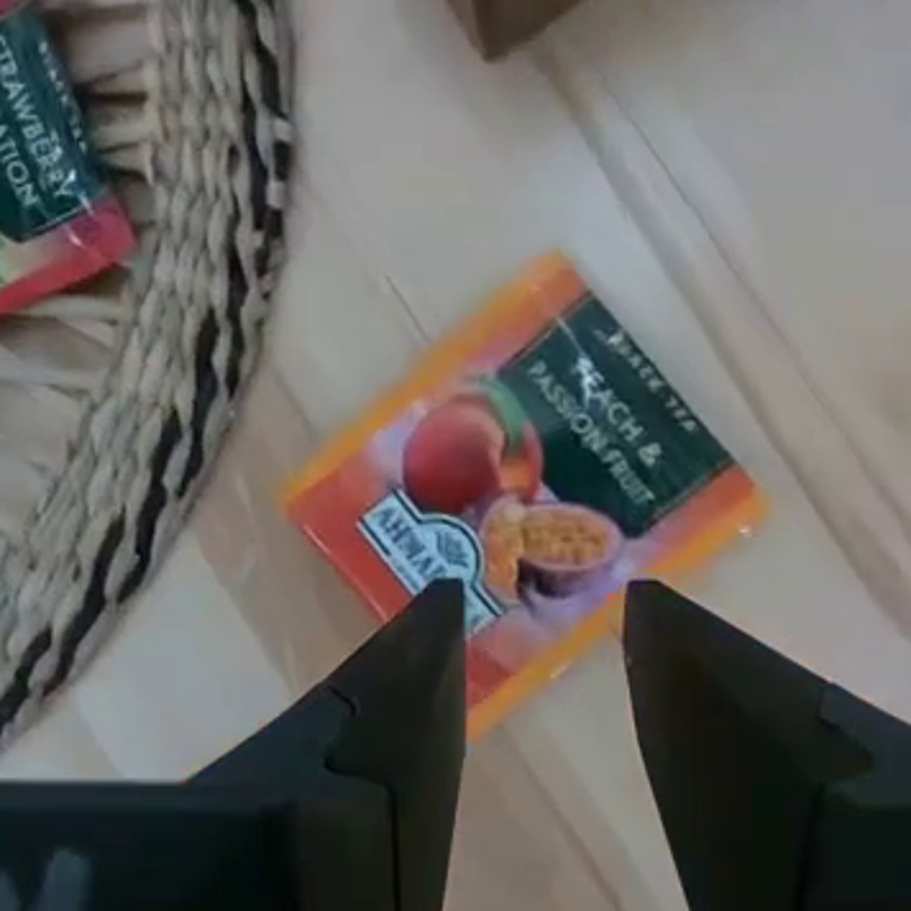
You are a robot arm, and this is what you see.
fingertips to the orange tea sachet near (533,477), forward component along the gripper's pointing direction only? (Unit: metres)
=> 0.057 m
